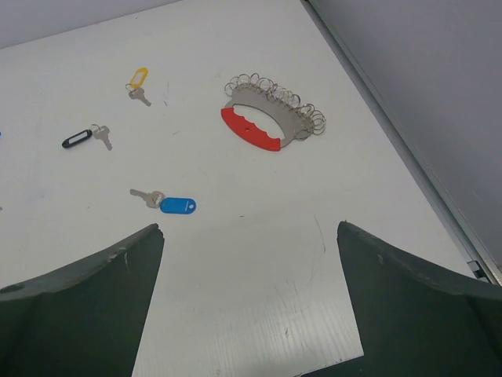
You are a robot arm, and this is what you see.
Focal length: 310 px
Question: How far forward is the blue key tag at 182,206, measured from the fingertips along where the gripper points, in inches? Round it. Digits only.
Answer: 6

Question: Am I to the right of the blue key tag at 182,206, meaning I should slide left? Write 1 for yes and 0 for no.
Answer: 1

